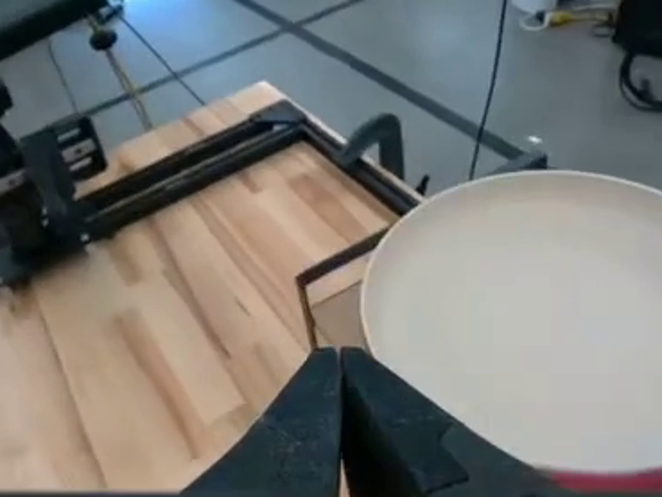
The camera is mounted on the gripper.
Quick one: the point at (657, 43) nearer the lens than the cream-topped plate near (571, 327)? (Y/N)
N

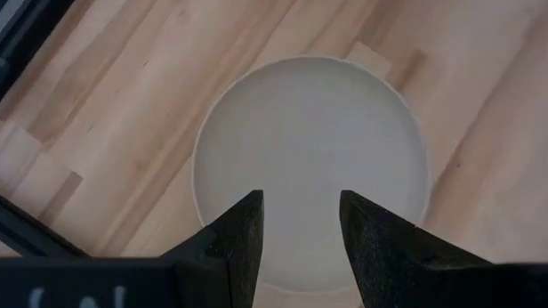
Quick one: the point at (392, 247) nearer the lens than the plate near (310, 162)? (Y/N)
Y

